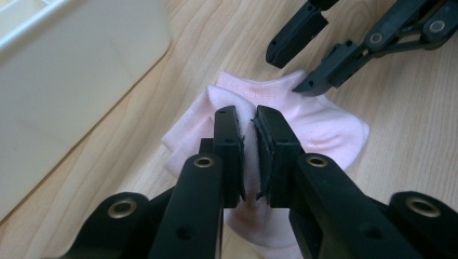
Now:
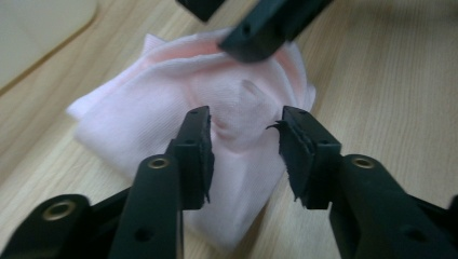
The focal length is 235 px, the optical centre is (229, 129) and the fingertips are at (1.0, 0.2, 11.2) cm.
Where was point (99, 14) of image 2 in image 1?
[172, 45]
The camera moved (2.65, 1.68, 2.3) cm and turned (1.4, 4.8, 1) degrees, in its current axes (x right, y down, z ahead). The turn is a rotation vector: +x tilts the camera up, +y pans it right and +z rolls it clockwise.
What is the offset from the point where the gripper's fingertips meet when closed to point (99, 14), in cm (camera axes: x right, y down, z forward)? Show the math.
In image 1: (172, 45)
Lens distortion: small
Corrected for the turn = (172, 45) rotated by (-1.4, -4.8, -1) degrees = (150, 51)
Parallax in x = 150 - 99 = 51 px
Pixels from centre = 150 - 229 = -79 px
Depth = (focal length * move right - pixels from centre * move ahead) / parallax = (235 * 2.65 - (-79) * 2.3) / 51 = (622.75 - (-181.7)) / 51 = 804.45 / 51 = 15.8 cm
Right of the camera = (x - centre x) * depth / focal length = (99 - 229) * 15.8 / 235 = -8.7 cm
Down from the camera = (y - centre y) * depth / focal length = (14 - 129) * 15.8 / 235 = -7.7 cm
From the fingertips = (right, down, depth) - fingertips = (-8.7, -7.7, 15.8) - (1.0, 0.2, 11.2) = (-9.7, -7.9, 4.6) cm
Between the fingers? no
